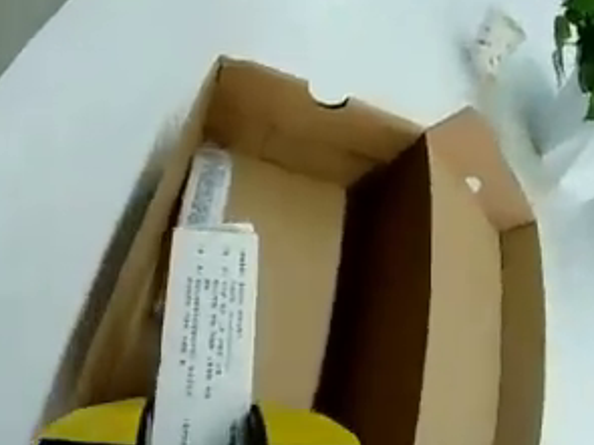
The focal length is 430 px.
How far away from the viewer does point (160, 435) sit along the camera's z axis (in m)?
0.099

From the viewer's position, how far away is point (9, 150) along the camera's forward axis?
268 mm

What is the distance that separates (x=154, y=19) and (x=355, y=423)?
0.410 m

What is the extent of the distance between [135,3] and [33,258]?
1.017 ft

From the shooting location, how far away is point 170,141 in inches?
12.60

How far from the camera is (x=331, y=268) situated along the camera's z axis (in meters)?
0.313

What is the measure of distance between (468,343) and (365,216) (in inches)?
4.88

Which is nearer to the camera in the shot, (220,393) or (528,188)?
(220,393)

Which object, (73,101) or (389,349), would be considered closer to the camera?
(389,349)

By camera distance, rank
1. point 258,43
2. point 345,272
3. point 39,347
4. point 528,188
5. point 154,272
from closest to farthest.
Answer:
point 39,347 → point 154,272 → point 345,272 → point 258,43 → point 528,188

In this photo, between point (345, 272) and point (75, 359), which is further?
point (345, 272)

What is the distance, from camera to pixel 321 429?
0.098 metres

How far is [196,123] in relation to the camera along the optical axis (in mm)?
249

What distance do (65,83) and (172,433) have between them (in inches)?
12.80

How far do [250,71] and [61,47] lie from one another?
21.3 centimetres

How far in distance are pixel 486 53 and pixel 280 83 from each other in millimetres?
429

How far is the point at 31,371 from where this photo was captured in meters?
0.209

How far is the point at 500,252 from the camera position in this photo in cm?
36.0

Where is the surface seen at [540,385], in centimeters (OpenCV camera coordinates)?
(19.6, 12.4, 27.5)

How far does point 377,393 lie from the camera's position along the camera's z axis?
22.6 centimetres

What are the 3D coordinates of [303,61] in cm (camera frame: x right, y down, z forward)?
(1.1, -16.8, 42.6)

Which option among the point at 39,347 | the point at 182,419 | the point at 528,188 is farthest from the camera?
the point at 528,188

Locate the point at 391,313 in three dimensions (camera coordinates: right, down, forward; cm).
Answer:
(5.9, 5.4, 25.0)
